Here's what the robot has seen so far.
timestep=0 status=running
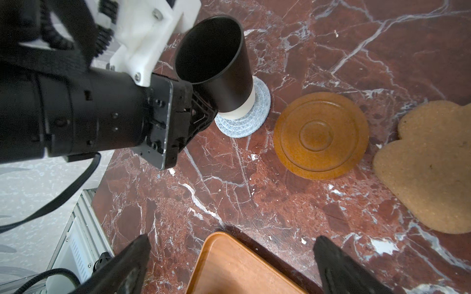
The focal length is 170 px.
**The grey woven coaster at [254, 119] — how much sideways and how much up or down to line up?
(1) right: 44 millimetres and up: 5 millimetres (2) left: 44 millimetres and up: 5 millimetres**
(1)

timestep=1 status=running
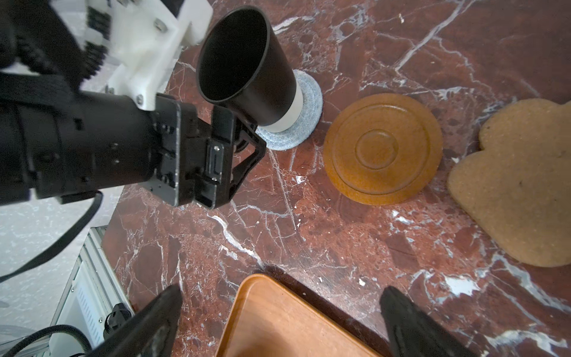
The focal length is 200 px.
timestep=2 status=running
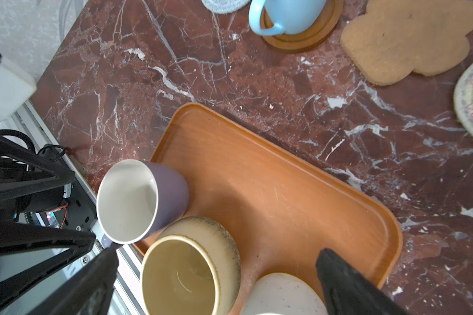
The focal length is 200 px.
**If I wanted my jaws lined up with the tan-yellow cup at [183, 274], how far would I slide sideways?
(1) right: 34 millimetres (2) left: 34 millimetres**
(2)

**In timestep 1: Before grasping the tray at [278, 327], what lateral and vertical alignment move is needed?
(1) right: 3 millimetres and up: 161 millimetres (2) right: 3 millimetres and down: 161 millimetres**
(2)

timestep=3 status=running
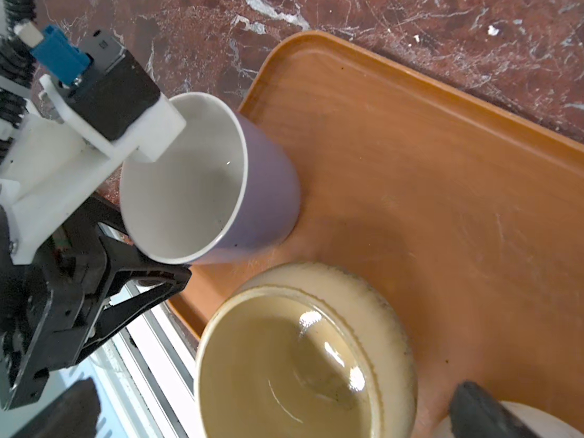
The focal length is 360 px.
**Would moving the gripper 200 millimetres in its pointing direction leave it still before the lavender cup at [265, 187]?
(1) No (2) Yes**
(1)

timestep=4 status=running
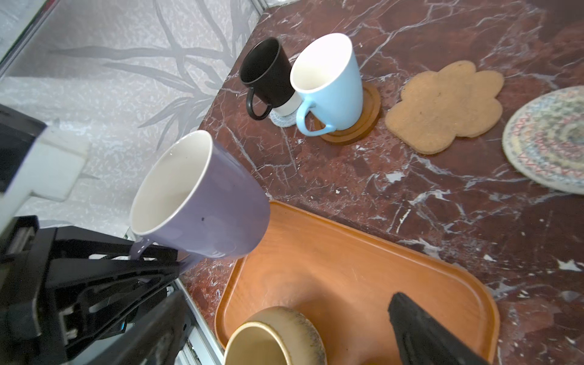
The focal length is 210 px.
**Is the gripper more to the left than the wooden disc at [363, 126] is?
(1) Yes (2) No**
(1)

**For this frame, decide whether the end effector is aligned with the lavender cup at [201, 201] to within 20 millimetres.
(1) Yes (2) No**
(2)

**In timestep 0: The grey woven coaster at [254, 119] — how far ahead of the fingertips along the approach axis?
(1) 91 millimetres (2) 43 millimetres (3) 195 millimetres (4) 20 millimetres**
(3)

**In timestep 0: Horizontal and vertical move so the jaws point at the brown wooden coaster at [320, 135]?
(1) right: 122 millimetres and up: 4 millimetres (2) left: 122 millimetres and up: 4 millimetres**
(1)

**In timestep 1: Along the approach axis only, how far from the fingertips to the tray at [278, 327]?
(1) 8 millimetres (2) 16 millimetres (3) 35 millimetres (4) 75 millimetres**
(4)

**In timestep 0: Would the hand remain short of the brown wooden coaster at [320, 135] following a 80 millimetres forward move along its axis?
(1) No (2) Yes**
(2)

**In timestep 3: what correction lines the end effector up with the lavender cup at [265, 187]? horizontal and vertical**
Right: 0 millimetres and up: 2 millimetres.

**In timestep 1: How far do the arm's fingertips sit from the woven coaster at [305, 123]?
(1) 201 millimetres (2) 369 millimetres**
(1)

